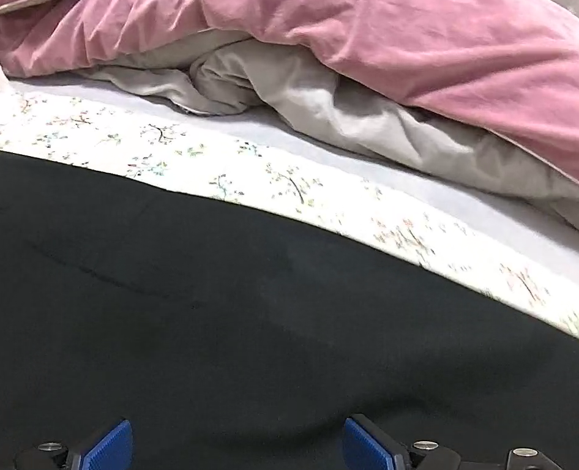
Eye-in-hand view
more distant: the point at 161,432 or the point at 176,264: The point at 176,264.
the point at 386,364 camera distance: 0.236 m.
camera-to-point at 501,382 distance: 0.237 m.
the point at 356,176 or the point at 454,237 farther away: The point at 356,176.
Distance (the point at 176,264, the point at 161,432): 0.112 m.
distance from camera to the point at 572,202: 0.404 m.
